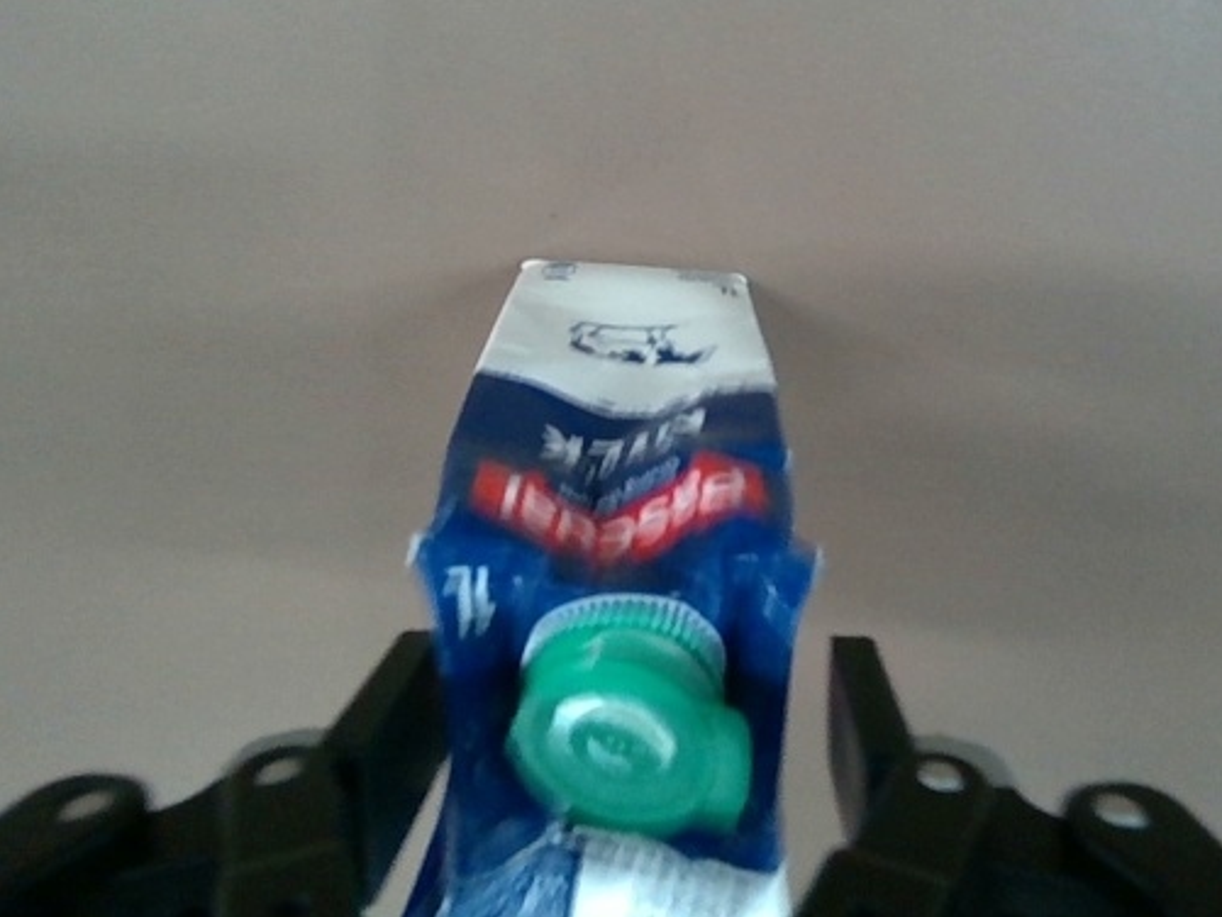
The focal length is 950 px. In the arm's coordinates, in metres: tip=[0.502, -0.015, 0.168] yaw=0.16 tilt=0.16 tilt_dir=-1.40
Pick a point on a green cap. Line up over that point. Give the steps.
Green cap: pixel (628, 723)
Spot straight below the gripper: (643, 681)
Gap right in the image: about 0.000 m
Gap up in the image: about 0.014 m, ignoring height (the point only appears below the landing spot because of the viewpoint)
Image right, in the arm's axes = (cos(yaw), sin(yaw)) = (cos(0.16), sin(0.16)) = (0.987, 0.159)
Image up, in the arm's axes = (-sin(yaw), cos(yaw)) = (-0.159, 0.987)
Move = gap right * image right + gap up * image up = 0.000 * (0.987, 0.159) + 0.014 * (-0.159, 0.987) = (-0.002, 0.014) m
New position = tip + move = (0.502, -0.015) + (-0.002, 0.014) = (0.500, -0.001) m
Distance to move = sqrt((-0.002)^2 + 0.014^2) = 0.014 m
Already lined up (within 0.02 m)? 0.014 < 0.02, so yes
